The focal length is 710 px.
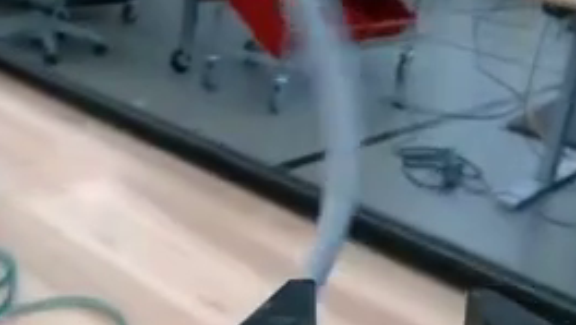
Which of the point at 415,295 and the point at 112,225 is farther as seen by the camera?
the point at 112,225

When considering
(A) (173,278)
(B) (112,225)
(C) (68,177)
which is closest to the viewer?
(A) (173,278)

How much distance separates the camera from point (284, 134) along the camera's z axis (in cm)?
297.7

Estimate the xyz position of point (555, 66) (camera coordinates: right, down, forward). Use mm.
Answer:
(1635, -584, 4236)

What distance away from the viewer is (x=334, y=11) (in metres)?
3.431

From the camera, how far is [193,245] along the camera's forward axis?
449 millimetres

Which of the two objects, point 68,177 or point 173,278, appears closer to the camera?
point 173,278

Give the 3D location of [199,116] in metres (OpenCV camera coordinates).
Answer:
(-0.372, -0.193, 3.063)

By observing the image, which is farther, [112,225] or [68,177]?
[68,177]

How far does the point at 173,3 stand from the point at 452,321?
15.096 feet

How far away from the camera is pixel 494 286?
0.414 metres

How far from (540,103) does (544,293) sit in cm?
355.5

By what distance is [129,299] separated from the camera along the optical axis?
38.4 centimetres

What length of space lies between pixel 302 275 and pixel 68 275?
13.4 centimetres

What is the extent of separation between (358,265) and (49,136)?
29.7cm

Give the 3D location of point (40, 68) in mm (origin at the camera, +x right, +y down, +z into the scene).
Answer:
(-244, -92, 718)

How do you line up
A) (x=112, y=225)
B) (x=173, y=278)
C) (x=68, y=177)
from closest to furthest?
1. (x=173, y=278)
2. (x=112, y=225)
3. (x=68, y=177)

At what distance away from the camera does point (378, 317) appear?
1.286 ft

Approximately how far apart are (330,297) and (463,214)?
209.2 centimetres

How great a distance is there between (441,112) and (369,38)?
0.543 m

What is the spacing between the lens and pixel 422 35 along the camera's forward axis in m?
4.890

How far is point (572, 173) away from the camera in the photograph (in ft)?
9.385

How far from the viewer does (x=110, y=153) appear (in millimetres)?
574
